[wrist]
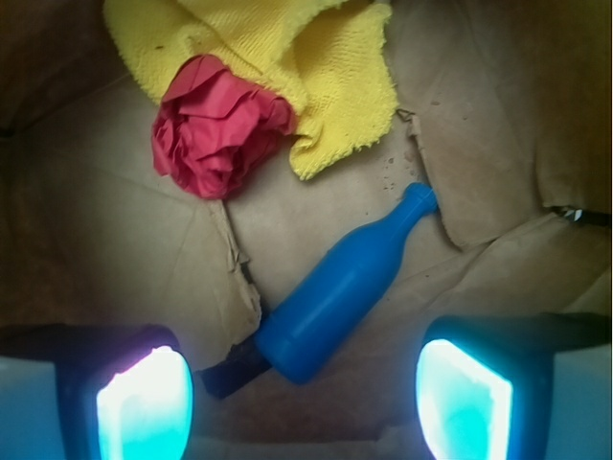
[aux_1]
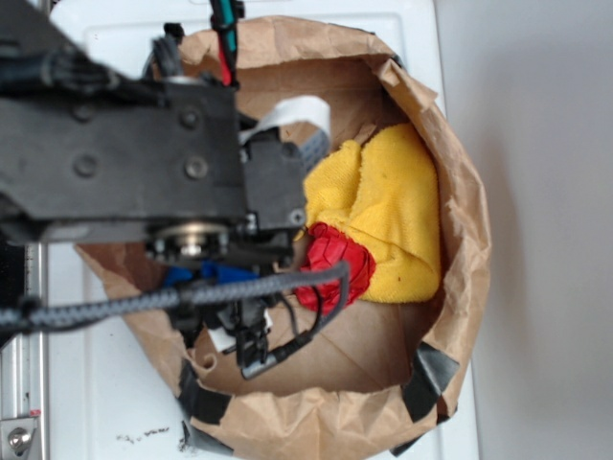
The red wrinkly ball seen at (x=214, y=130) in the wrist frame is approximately 2 in in width.
